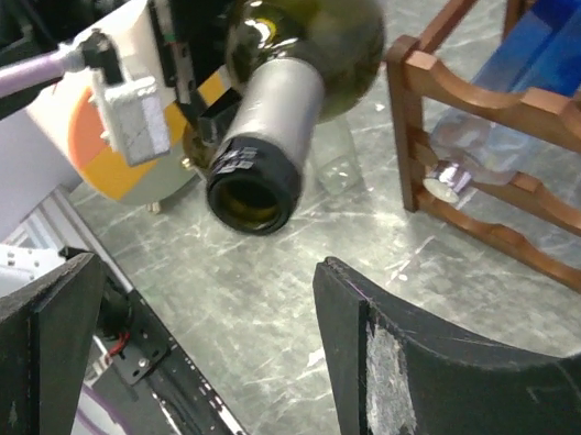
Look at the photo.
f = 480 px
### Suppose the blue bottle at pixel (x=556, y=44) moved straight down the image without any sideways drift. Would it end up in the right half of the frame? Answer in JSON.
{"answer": "yes"}

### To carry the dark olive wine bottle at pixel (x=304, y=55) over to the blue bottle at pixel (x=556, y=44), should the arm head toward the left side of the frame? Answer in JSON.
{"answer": "no"}

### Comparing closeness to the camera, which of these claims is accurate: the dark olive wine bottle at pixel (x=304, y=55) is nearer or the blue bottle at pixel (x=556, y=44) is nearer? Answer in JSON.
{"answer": "the dark olive wine bottle is nearer"}

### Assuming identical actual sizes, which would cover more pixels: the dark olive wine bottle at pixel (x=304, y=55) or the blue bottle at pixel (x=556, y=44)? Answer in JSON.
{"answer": "the dark olive wine bottle"}

